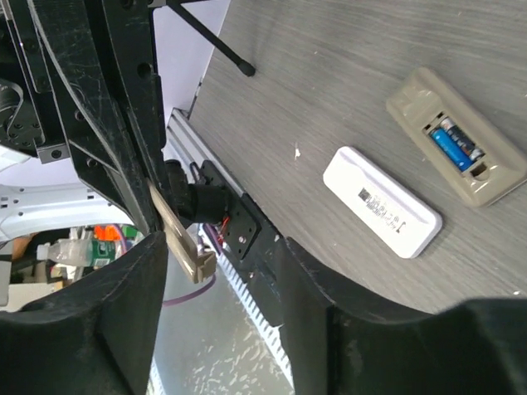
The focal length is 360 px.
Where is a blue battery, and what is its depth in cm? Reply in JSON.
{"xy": [447, 145], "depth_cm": 29.1}
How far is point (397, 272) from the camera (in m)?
0.340
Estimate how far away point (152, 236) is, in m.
0.129
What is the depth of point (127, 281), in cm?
8.8
